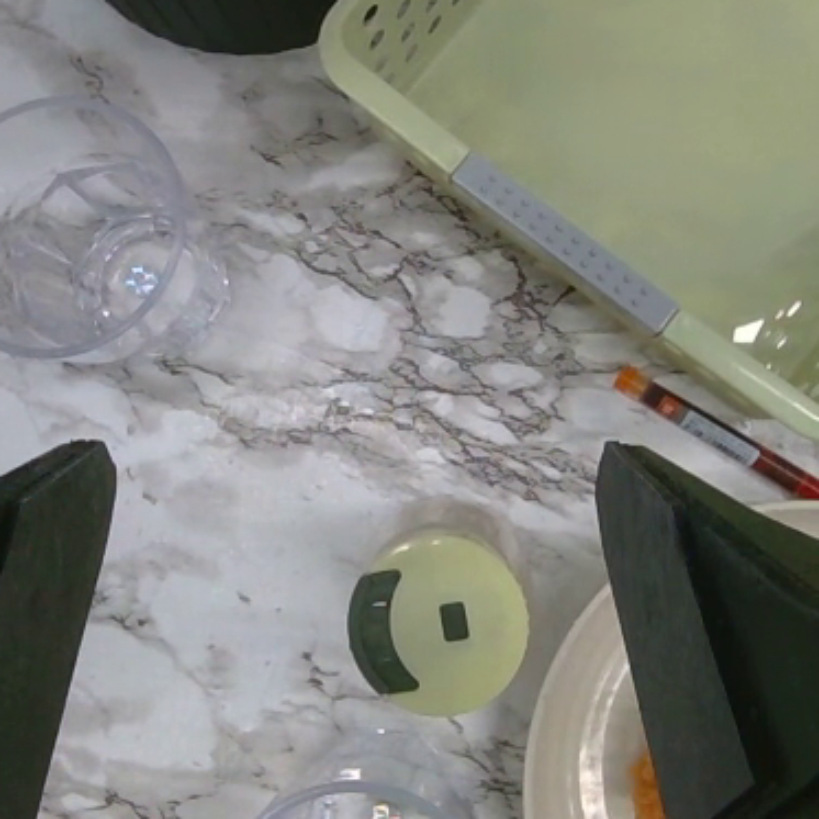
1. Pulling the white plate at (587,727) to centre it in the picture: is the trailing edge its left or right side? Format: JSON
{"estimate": "right"}
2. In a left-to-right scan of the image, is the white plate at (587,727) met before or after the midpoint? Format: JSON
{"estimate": "after"}
